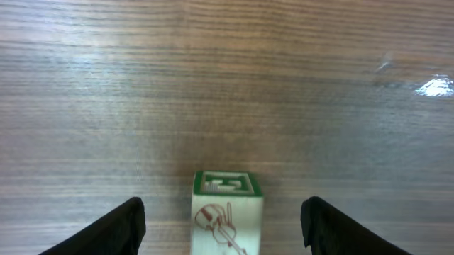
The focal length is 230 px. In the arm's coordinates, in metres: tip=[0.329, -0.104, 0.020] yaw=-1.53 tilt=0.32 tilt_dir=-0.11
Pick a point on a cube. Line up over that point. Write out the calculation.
Cube: pixel (228, 195)
Where the gripper would land: (225, 209)
Error right in the image ≈ 0.000 m
Error up in the image ≈ 0.008 m
Image right, in the arm's axes = (cos(yaw), sin(yaw)) = (cos(-1.53), sin(-1.53)) = (0.041, -0.999)
Image up, in the arm's axes = (-sin(yaw), cos(yaw)) = (0.999, 0.041)
Move = error right · image right + error up · image up = 0.000 · (0.041, -0.999) + 0.008 · (0.999, 0.041) = (0.008, 0.000) m
New position = tip + move = (0.329, -0.104) + (0.008, 0.000) = (0.337, -0.104) m
Length of the move = √(0.008² + 0.000²) = 0.008 m
Lined up before the move (within 0.02 m)? 0.008 < 0.02, so yes
